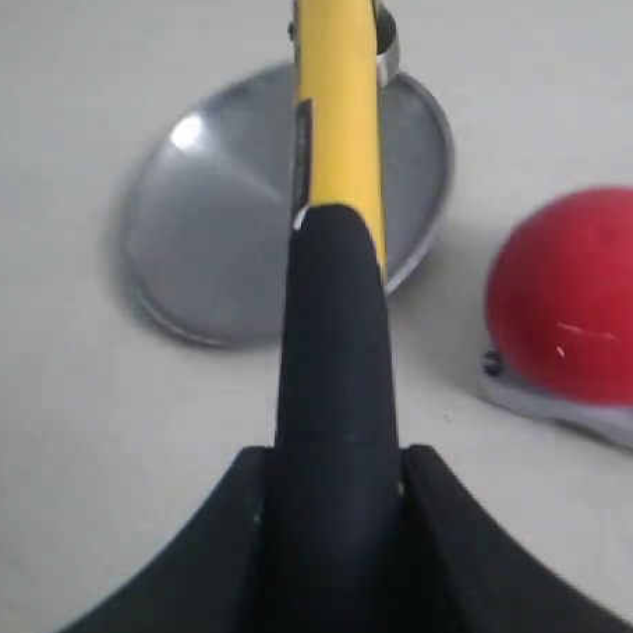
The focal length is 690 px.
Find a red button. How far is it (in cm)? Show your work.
Position in the image: (618, 308)
Endpoints: (616, 187), (616, 405)
Span in the image = 405 - 187 = 218 px
Actual span: about 8.0 cm
Depth = focal length * actual span / span in the image = 690 * 8.0 / 218 = 25.3 cm
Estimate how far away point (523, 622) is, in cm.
6.7
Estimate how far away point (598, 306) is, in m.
0.24
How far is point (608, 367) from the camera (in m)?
0.24
